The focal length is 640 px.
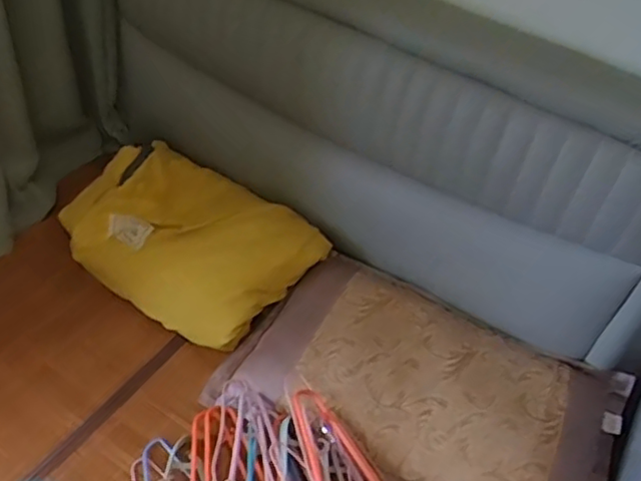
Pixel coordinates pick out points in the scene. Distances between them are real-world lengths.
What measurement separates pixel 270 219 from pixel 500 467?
2.107 feet

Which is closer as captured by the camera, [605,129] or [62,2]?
[605,129]

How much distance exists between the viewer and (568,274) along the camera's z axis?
1275 mm

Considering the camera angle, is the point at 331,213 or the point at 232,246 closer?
the point at 232,246

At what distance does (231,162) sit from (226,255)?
0.930ft

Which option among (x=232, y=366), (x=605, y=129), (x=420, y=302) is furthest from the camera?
(x=420, y=302)

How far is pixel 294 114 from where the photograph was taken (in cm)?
135.8

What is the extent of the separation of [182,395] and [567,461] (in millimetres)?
719

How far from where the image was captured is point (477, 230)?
51.62 inches

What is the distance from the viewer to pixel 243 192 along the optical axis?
4.760 feet

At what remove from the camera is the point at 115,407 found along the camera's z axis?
1.184 metres

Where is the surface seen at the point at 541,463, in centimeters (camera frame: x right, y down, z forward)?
(38.8, 39.1, 112.3)

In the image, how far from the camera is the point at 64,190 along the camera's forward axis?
1628 mm

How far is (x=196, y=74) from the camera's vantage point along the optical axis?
135.7 centimetres

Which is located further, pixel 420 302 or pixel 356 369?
pixel 420 302

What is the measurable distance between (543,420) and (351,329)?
1.301 ft

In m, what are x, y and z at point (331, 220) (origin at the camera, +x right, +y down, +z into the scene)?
(0.024, -0.044, 1.456)

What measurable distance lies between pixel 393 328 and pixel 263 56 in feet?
2.000

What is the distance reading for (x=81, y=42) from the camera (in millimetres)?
1437

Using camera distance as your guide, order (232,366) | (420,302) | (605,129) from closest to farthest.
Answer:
(605,129)
(232,366)
(420,302)

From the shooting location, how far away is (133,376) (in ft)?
4.027

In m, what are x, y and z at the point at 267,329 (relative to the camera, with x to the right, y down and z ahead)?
(-0.103, 0.174, 1.256)

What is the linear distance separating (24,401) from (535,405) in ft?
3.114
